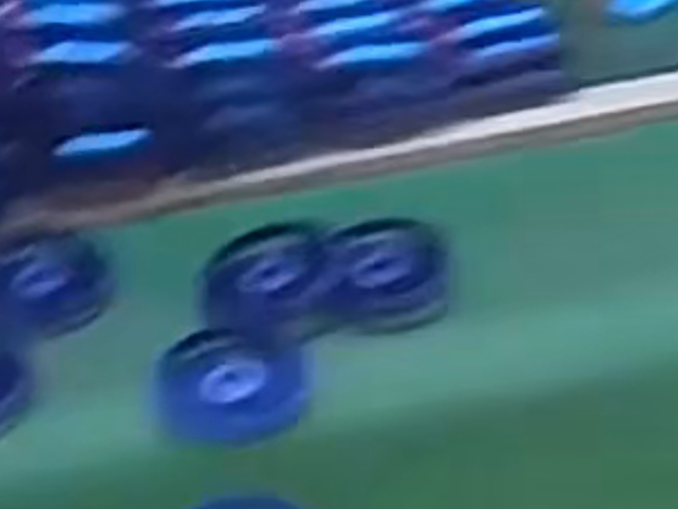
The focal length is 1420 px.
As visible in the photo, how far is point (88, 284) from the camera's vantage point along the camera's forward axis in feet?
2.709

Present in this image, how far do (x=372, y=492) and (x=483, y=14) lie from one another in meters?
0.381

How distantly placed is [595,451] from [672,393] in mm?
50

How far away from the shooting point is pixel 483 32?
37.85 inches

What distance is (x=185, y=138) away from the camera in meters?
0.900

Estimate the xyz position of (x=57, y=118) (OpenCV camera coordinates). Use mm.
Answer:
(-177, -86, 884)

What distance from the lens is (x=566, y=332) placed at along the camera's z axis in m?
0.783

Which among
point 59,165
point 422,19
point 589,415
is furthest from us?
point 422,19

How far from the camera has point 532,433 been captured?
761 millimetres

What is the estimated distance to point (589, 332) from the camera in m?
0.781

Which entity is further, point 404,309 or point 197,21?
point 197,21

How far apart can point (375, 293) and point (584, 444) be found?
0.145 m

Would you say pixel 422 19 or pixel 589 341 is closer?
pixel 589 341

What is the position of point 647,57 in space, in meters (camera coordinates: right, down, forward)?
(0.220, -0.141, 1.037)

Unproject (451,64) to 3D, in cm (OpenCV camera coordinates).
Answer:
(7.4, -12.6, 95.1)

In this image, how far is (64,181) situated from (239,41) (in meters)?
0.150

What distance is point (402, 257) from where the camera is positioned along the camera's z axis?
827mm

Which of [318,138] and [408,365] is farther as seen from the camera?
[318,138]

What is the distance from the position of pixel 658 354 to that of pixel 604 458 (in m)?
0.063

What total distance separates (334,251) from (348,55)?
0.164 metres

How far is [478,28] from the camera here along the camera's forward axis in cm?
96.3

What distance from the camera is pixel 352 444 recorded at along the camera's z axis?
0.757 meters

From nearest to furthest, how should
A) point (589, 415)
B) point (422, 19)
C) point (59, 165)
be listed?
point (589, 415)
point (59, 165)
point (422, 19)
